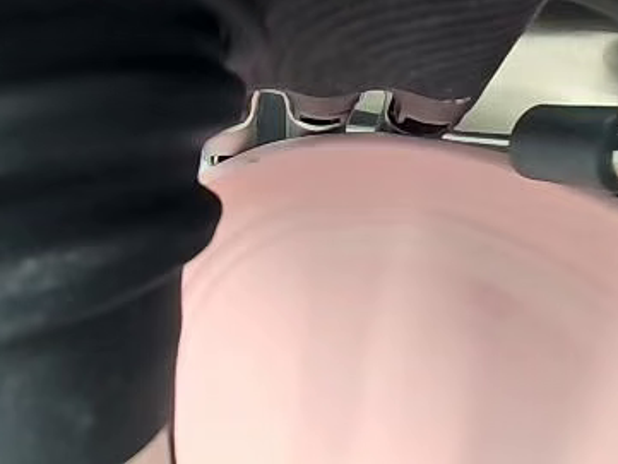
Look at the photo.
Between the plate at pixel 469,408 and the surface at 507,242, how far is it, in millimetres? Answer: ~52 millimetres
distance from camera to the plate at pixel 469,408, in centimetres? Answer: ~15.3 centimetres
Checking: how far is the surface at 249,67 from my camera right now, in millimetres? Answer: ~66 millimetres
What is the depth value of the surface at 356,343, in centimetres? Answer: ~17.3 centimetres
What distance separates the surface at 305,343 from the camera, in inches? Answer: ~7.1 inches
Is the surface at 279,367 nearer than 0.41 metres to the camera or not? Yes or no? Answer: yes
